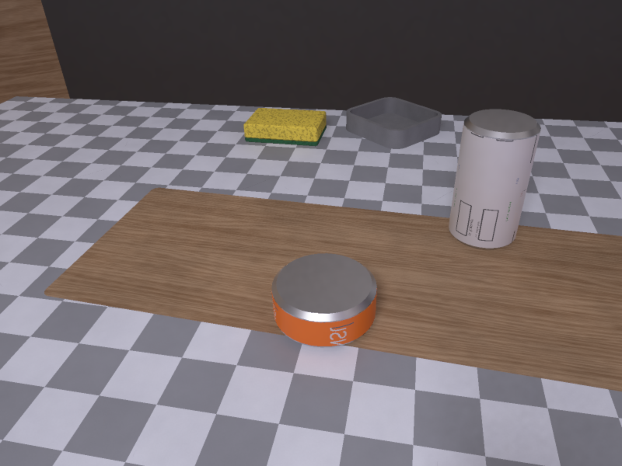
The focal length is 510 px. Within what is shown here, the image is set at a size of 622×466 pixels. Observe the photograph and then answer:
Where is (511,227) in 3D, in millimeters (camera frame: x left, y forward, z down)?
(-192, 485, -5)

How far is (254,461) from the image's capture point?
0.32 meters

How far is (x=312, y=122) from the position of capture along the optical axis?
72.1cm

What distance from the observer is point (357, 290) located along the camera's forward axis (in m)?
0.40

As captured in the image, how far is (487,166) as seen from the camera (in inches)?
17.66

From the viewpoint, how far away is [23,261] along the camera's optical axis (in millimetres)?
503

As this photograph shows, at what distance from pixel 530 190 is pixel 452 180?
90 mm

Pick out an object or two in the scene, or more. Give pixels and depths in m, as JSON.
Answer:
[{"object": "sponge", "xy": [285, 126], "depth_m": 0.712}, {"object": "tray", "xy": [393, 119], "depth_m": 0.789}, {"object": "can", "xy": [492, 177], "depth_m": 0.451}]

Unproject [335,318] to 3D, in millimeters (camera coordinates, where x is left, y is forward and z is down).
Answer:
(-18, 376, 63)

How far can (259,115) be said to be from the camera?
29.53 inches

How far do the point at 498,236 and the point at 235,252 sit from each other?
10.10 inches

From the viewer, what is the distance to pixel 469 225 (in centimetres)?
48.7

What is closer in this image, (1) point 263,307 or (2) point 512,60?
(1) point 263,307

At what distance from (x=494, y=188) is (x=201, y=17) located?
0.73 meters

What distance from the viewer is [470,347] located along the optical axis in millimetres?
391

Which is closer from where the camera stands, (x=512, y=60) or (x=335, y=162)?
(x=335, y=162)

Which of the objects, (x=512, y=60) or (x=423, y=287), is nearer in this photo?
(x=423, y=287)

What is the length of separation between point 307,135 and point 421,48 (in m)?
0.35
